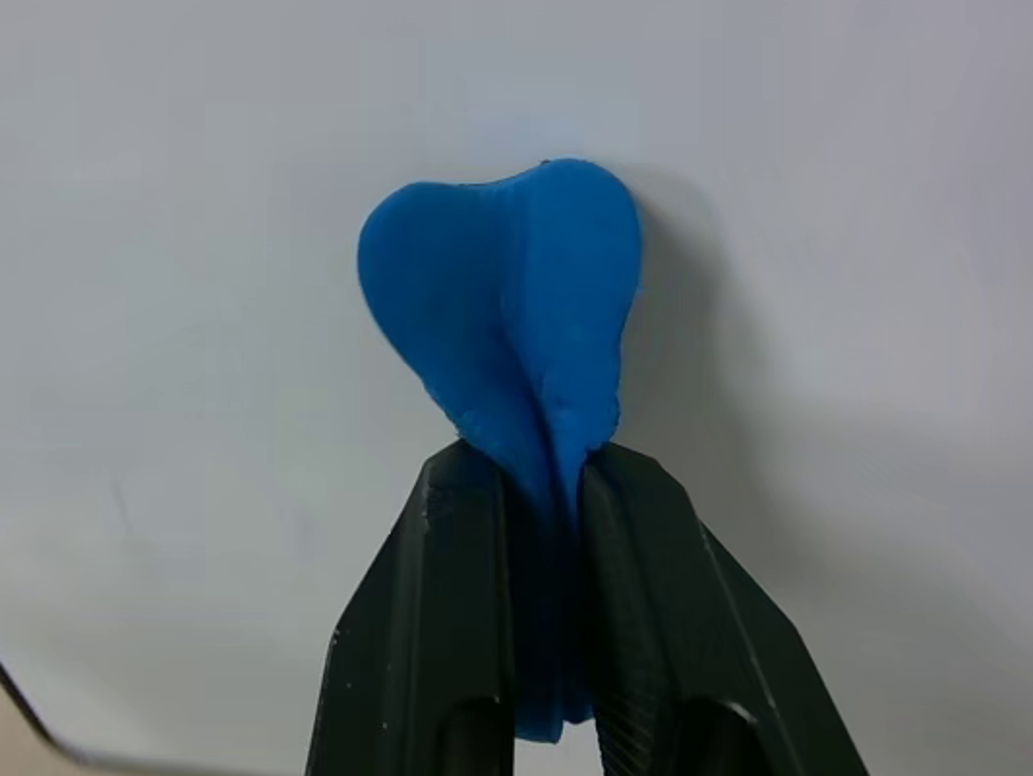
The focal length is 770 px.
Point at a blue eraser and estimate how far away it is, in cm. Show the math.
Location: (498, 283)
Edges: (488, 185), (576, 720)
Size in the image = sqrt((576 - 488)**2 + (720 - 185)**2) = 542 px
Real size ~ 6.1 cm
Depth = focal length * real size / size in the image = 770 * 6.1 / 542 = 8.7 cm
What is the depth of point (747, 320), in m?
0.10
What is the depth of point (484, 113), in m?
0.10
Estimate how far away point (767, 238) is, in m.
0.10
